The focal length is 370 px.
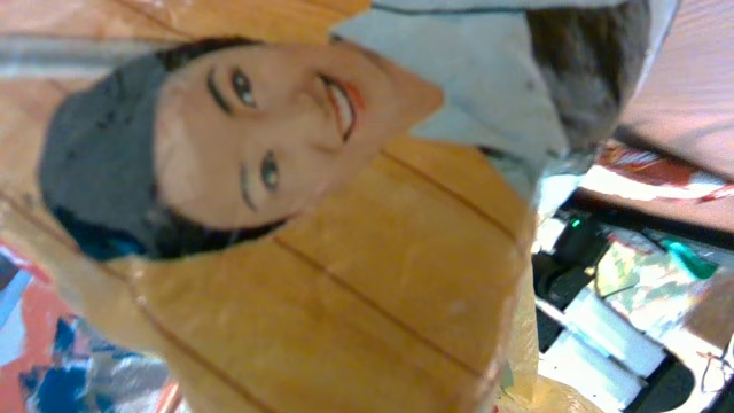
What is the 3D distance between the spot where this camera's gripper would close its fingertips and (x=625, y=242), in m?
0.572

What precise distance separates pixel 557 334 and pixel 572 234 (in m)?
0.154

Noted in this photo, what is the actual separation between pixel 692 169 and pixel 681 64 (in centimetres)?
13.6

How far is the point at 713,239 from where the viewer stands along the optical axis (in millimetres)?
390

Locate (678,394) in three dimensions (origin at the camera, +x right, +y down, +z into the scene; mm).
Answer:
(492, 296, 577)

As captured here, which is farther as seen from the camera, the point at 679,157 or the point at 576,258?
the point at 576,258

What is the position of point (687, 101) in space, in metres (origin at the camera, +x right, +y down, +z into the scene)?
(0.200, -0.064, 0.228)

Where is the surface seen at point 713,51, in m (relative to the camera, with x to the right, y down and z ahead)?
(0.174, -0.076, 0.184)

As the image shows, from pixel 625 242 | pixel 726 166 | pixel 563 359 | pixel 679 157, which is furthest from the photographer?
pixel 563 359

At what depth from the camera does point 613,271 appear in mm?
1349

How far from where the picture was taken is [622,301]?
137.2cm

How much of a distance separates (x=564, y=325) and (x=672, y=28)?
0.492m

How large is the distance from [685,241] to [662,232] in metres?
0.028

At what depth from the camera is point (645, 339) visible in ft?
1.902

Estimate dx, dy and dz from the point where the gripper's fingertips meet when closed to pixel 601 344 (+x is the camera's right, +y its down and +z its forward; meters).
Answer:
(0.372, 0.184, 0.481)

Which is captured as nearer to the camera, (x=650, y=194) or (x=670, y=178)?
(x=670, y=178)

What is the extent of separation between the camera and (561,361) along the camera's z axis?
0.574m

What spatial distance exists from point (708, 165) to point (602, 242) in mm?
294

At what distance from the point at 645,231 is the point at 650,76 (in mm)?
323

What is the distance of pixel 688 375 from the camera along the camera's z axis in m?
0.576

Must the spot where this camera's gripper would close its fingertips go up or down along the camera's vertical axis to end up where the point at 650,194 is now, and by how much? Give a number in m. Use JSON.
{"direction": "up", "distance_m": 0.044}

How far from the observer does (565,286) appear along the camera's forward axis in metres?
0.539

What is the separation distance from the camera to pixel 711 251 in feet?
1.314

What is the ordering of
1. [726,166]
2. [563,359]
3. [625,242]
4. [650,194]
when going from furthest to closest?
1. [563,359]
2. [625,242]
3. [650,194]
4. [726,166]

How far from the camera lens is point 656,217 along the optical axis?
45.0 centimetres

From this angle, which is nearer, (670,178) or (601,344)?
(670,178)
